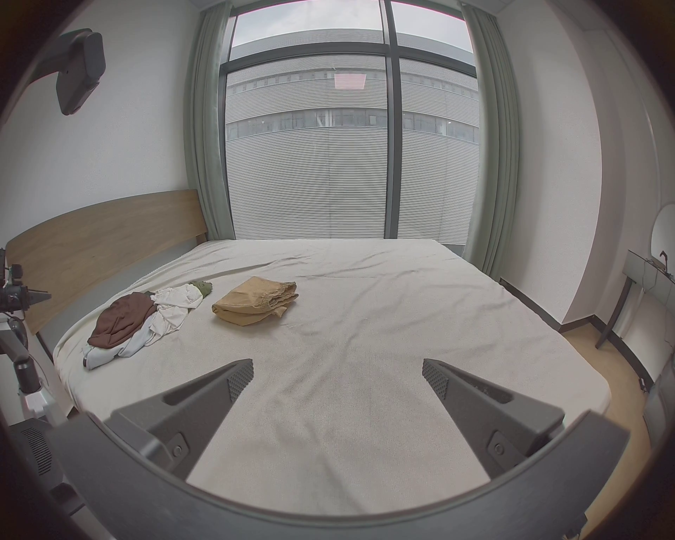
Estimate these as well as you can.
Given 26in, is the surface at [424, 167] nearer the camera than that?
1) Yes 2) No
2
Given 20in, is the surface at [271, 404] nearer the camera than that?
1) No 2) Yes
2
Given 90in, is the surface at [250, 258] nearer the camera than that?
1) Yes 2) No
1
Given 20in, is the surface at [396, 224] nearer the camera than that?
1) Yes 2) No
2
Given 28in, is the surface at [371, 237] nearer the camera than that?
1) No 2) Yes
1
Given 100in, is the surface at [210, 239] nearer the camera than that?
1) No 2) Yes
2
